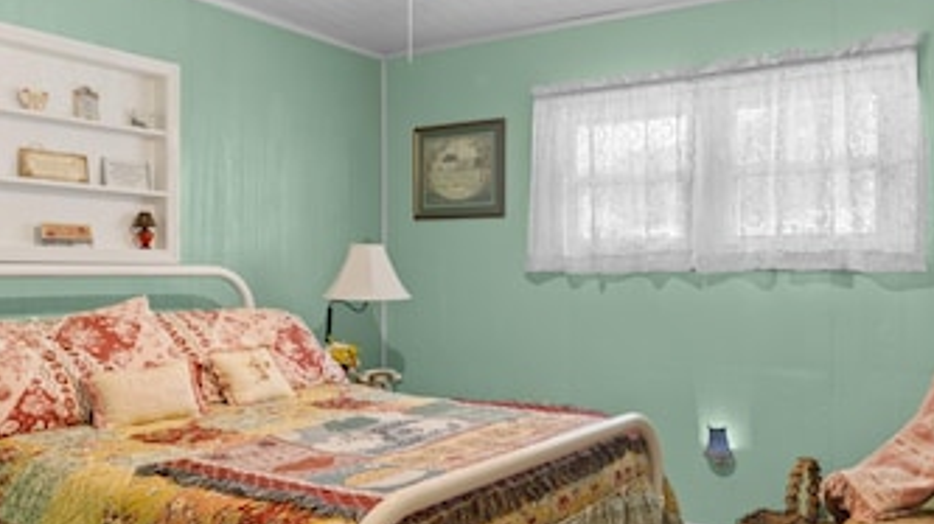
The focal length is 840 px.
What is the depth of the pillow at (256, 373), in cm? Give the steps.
Endpoints: (210, 355), (293, 393)
Real size ≈ 37.8 cm
Size in the image = √((293 − 210)² + (393 − 355)²) = 91 px
Distance from the camera = focal length × real size / size in the image = 840 × 37.8 / 91 = 348.9 cm
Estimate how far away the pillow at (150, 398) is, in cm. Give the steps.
Endpoints: (88, 402), (196, 386)
Real size ≈ 38.7 cm
Size in the image = √((196 − 88)² + (402 − 386)²) = 109 px
Distance from the camera = focal length × real size / size in the image = 840 × 38.7 / 109 = 298.2 cm
